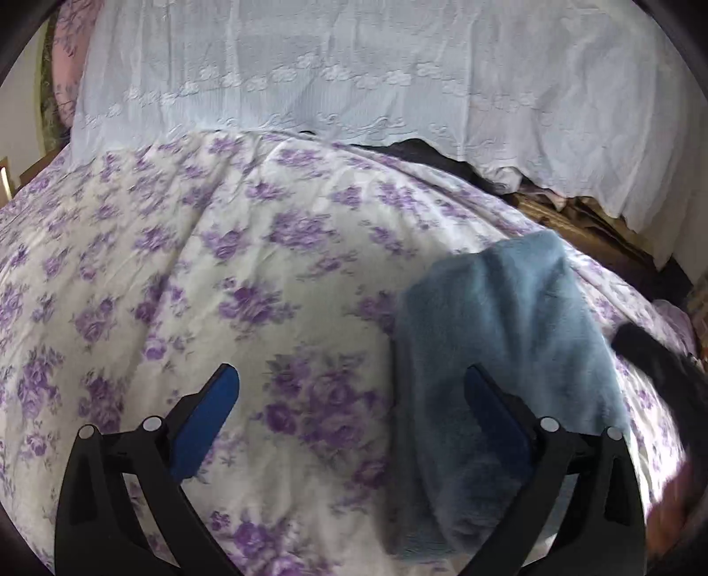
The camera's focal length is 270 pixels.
How far into the scene is the point at (312, 469), counting from the camera in m? Use a full sentence. The camera is separated from the point at (312, 469) by 0.122 m.
How much distance separates the camera from the floral bedsheet at (221, 266) in m? Use a full sentence. The floral bedsheet at (221, 266) has a depth from the camera of 0.214 m.
Which sits closer to the camera, the point at (273, 204) or the point at (142, 360), in this frame? Use a full sentence. Depth-wise, of the point at (273, 204) and the point at (142, 360), the nearer is the point at (142, 360).
